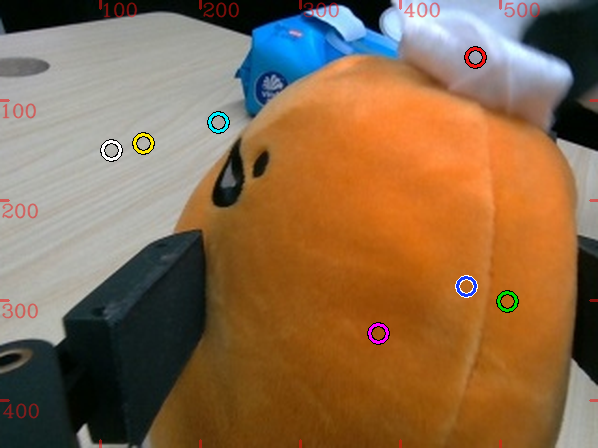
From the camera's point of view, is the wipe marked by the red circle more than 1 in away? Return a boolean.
true
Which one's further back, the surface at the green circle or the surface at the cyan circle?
surface at the cyan circle
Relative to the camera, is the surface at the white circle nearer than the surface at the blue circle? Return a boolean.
false
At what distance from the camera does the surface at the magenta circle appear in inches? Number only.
2.5
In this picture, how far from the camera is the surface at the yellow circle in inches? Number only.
11.7
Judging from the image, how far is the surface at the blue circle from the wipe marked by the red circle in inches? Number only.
1.9
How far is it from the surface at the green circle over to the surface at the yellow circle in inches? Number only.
11.2
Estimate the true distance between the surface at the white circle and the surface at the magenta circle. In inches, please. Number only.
10.7
